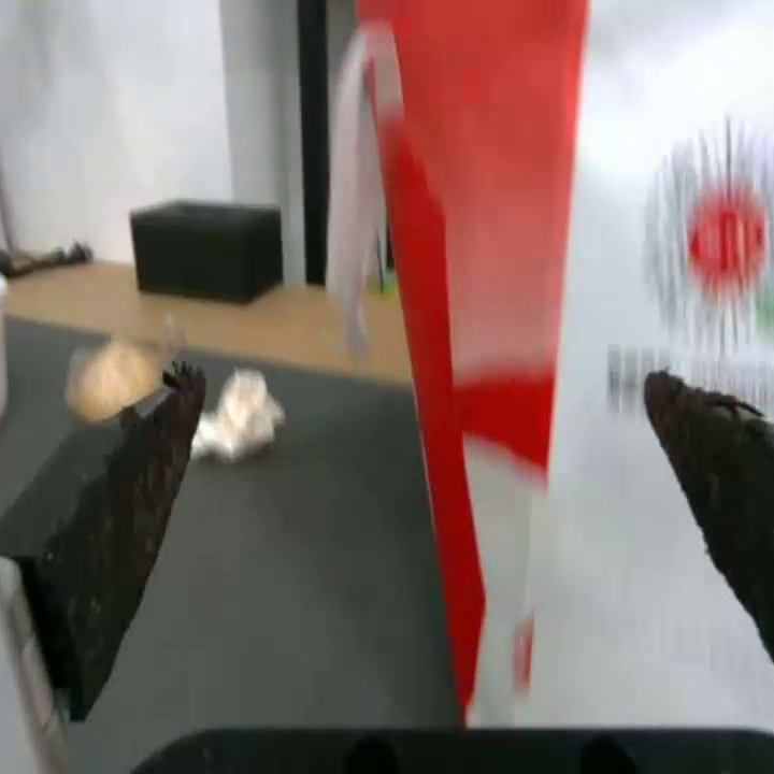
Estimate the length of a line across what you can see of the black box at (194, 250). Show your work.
Actual size ≈ 22.6 cm
Edges: (133, 246), (281, 256)
Apparent size = √((281 − 133)² + (256 − 246)²) = 148 px
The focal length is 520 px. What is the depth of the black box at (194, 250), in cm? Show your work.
Distance from the camera = focal length × actual size / apparent size = 520 × 22.6 / 148 = 79.4 cm
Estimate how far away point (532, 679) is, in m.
0.20
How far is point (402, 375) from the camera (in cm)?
57.4
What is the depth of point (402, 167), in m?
0.22
